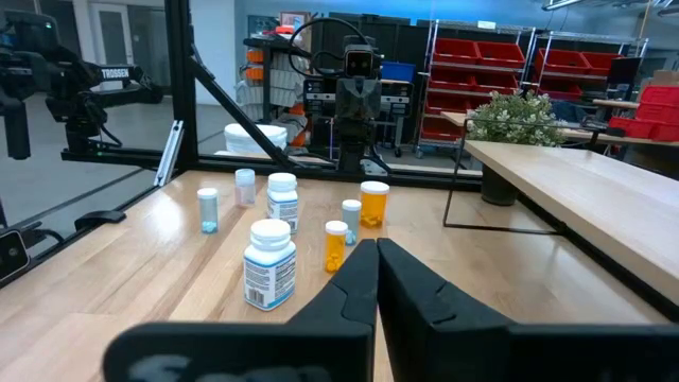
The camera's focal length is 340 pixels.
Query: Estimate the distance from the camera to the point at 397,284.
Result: 77 mm.
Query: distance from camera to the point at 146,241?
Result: 462 mm.
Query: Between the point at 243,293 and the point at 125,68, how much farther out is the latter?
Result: 487 mm.
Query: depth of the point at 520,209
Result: 680 mm.
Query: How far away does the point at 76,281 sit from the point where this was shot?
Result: 370 mm.
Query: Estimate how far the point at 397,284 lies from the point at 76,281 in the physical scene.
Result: 426 mm.
